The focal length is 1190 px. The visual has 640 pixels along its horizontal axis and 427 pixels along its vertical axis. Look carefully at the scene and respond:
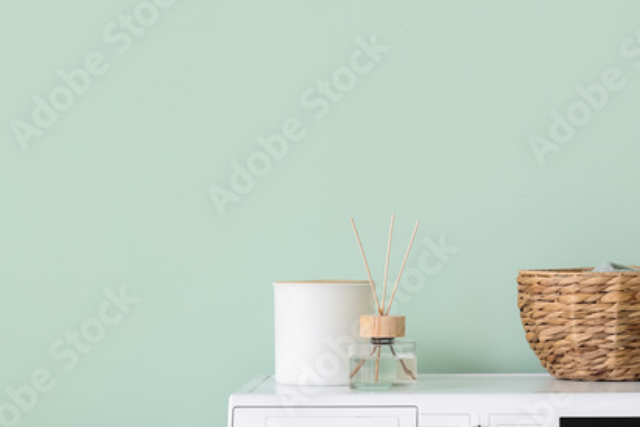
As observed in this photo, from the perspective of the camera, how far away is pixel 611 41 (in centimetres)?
213

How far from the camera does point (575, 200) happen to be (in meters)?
2.14

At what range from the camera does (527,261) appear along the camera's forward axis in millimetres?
2152

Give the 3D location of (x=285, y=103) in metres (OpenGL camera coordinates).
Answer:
(-0.06, 0.20, -2.21)

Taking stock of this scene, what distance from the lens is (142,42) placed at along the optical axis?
2.24 metres

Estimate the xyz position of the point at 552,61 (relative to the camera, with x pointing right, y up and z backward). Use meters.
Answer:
(0.43, 0.28, -2.14)

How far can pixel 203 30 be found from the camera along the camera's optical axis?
223cm

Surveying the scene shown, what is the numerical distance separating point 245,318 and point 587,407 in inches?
27.8

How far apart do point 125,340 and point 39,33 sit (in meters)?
0.59

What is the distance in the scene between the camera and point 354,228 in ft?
7.18

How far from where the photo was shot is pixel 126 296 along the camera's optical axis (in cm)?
225

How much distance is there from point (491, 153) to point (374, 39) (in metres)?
0.30

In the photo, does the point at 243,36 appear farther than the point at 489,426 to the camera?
Yes

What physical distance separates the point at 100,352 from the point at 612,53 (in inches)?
42.7

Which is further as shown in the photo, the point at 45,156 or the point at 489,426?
the point at 45,156

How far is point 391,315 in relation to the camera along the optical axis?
6.66 feet

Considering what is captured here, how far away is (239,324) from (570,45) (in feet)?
2.60

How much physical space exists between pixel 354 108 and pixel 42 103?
1.90ft

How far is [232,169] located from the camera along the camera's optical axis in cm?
222

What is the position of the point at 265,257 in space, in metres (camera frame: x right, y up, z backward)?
(-0.10, -0.08, -2.21)
